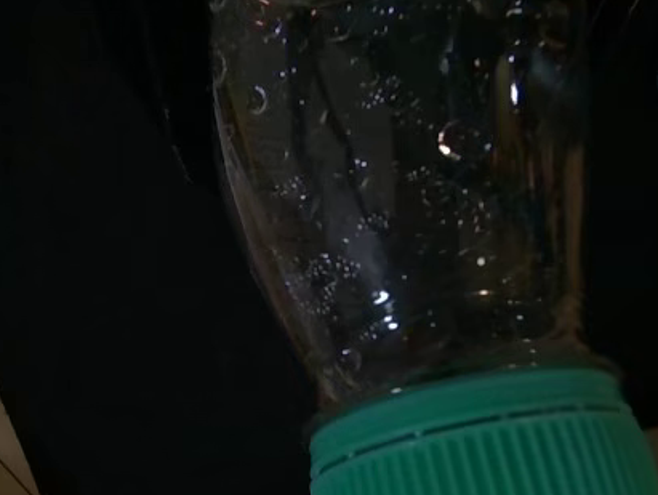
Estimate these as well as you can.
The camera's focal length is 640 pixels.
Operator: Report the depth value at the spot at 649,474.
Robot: 6.6 cm
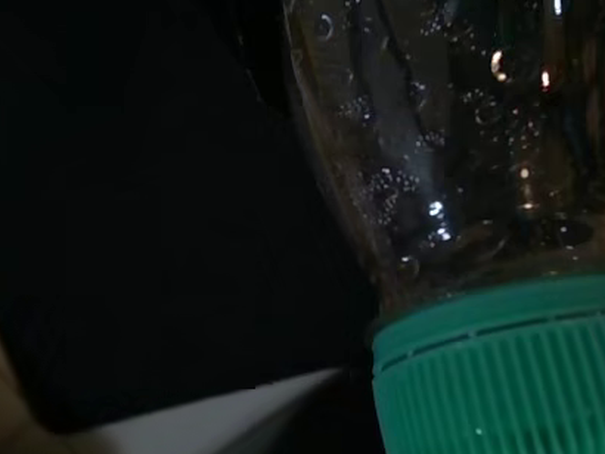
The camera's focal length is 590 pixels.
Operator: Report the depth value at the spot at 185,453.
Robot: 93.7 cm
